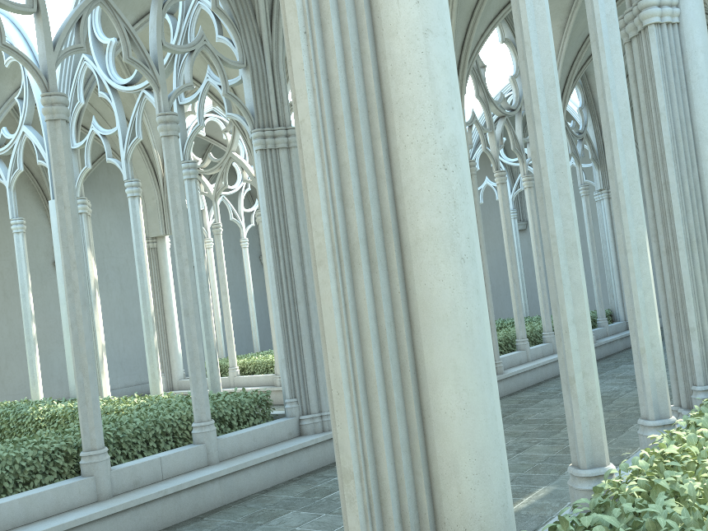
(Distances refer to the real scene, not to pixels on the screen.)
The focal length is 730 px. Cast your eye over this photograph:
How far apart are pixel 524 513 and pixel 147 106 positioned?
13733 mm

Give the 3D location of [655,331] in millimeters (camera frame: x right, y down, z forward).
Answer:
(2010, 439, 4822)

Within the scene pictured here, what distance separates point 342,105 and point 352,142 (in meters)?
0.12

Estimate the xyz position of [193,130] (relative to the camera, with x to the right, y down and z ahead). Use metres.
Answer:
(-2.16, -1.82, 9.92)

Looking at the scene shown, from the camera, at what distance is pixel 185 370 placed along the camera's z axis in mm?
23238

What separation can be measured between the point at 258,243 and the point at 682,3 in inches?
844

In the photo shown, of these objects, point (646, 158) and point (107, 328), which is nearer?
point (646, 158)

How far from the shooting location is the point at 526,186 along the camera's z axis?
15.1 meters

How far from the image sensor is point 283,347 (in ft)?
28.6

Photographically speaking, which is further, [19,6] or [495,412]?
[19,6]

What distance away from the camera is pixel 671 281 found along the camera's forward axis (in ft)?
20.3

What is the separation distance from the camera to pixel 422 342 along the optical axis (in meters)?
2.33

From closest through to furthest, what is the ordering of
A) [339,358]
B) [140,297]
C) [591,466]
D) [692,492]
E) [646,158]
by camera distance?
[339,358] < [692,492] < [591,466] < [646,158] < [140,297]

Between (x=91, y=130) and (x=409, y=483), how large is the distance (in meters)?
10.3

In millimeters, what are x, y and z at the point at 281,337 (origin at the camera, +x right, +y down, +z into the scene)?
(-860, 857, 8721)

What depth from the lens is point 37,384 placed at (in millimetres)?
12712

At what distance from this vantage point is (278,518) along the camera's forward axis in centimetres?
649

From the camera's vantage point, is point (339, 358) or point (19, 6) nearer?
point (339, 358)

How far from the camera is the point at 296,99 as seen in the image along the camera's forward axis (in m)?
2.35

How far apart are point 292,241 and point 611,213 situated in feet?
41.4

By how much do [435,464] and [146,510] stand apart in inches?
196

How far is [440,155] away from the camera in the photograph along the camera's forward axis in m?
2.34

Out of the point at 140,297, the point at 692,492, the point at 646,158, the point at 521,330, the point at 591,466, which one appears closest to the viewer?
the point at 692,492
